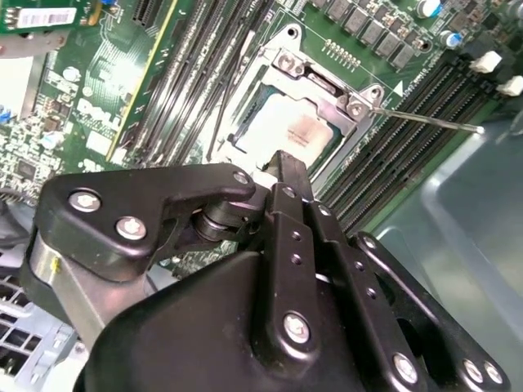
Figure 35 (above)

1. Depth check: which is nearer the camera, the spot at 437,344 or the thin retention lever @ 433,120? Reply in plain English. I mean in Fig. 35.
In the comparison between the spot at 437,344 and the thin retention lever @ 433,120, the closer to the camera is the spot at 437,344.
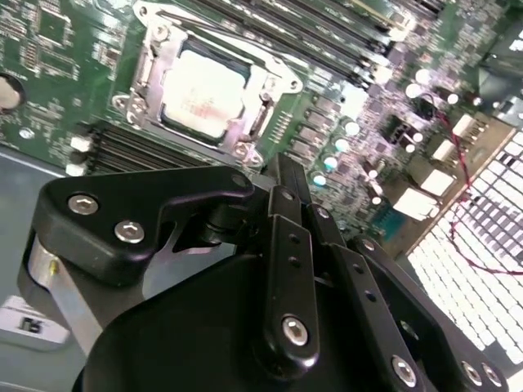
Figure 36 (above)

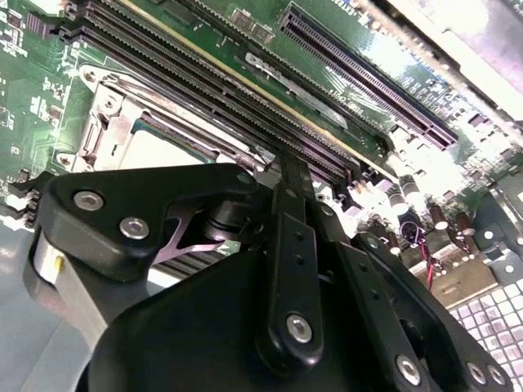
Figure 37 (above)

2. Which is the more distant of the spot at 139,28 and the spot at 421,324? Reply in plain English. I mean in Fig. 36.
Measured from the camera, the farther of the spot at 139,28 and the spot at 421,324 is the spot at 139,28.
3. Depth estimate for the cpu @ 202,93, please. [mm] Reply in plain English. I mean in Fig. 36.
The cpu @ 202,93 is at a depth of 194 mm.
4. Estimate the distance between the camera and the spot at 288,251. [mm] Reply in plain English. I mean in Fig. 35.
The camera is separated from the spot at 288,251 by 87 mm.
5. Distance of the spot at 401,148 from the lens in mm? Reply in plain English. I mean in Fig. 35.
The camera's distance to the spot at 401,148 comes out to 194 mm.
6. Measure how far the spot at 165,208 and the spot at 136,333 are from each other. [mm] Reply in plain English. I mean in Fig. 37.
Straight-line distance, the spot at 165,208 to the spot at 136,333: 36 mm.
